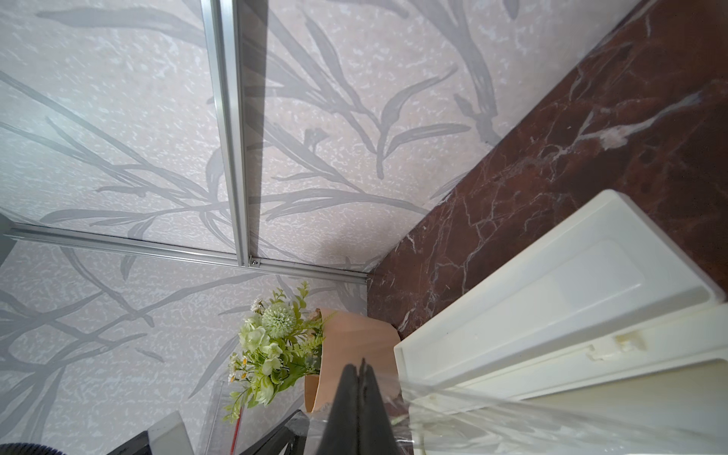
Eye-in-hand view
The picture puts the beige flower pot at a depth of 51 cm.
